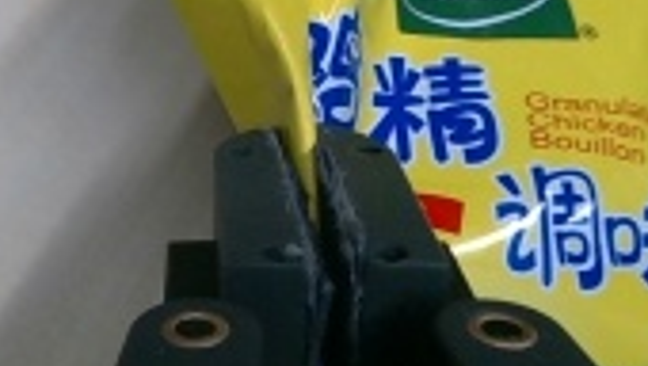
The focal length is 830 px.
[request] From the camera, how far is the yellow spout pouch seen at (566,162)? Measure in cm.
[reply] Looks like 13.7 cm.
[request] What depth does the camera see the surface at (455,318) at? Measure in cm.
[reply] 7.5 cm or so.
[request] the depth at the surface at (36,322)? Measure in cm.
[reply] The surface at (36,322) sits about 12.8 cm away.
[request] What's the z-distance of the surface at (62,284) from the camera? Measure in cm.
[reply] It's 13.1 cm away.
[request] Tell me which of the surface at (238,234) and the surface at (581,101) is more distant from the lens.
[reply] I'd go with the surface at (581,101).
[request] What's the z-distance of the surface at (280,310) from the camera? Measure in cm.
[reply] The camera is 7.8 cm from the surface at (280,310).
